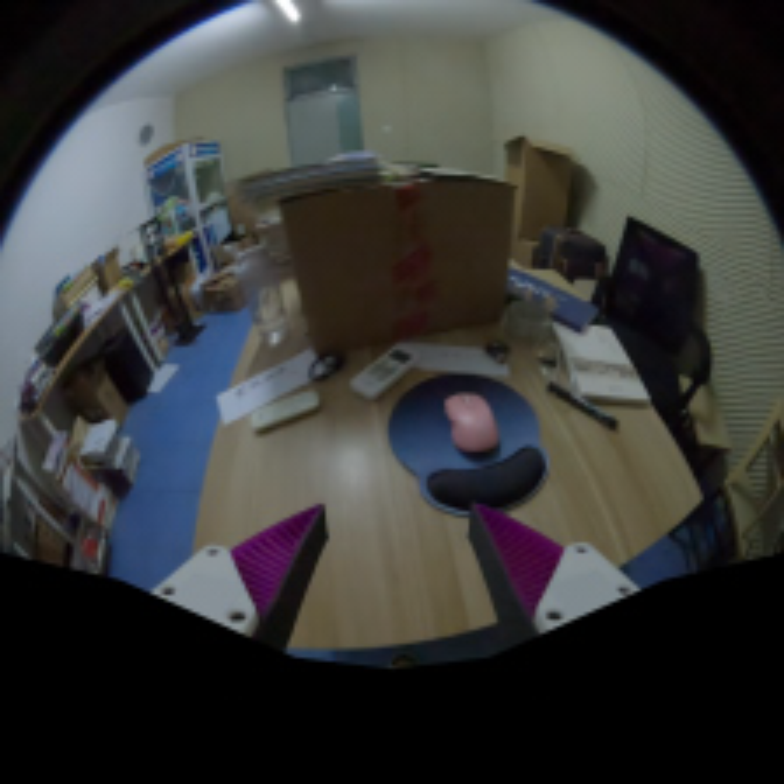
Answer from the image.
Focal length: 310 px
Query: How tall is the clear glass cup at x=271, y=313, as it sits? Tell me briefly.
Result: I'd say 0.12 m.
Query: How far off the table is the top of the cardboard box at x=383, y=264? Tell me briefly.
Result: It reaches 0.29 m.
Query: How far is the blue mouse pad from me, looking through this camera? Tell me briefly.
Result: The depth is 0.44 m.
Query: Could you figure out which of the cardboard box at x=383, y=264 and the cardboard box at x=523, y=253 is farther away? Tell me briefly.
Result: My answer is the cardboard box at x=523, y=253.
